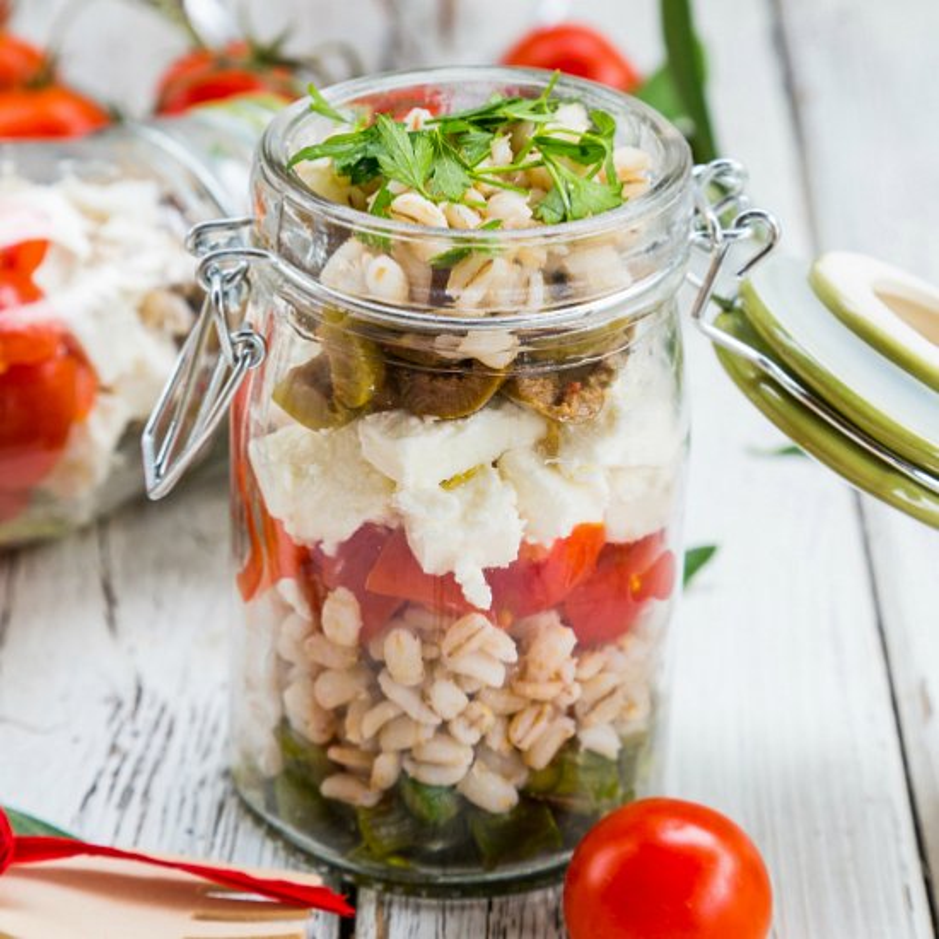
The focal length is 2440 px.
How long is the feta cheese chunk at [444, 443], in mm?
My estimate is 31 mm.
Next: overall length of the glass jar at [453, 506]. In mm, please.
It's about 146 mm long.
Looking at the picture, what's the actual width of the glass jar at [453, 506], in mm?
My estimate is 93 mm.
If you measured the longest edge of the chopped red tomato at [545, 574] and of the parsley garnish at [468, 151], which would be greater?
my pick is the parsley garnish
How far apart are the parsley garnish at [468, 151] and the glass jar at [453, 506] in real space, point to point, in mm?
Just about 63 mm.
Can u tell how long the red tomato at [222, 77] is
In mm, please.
close to 40 mm
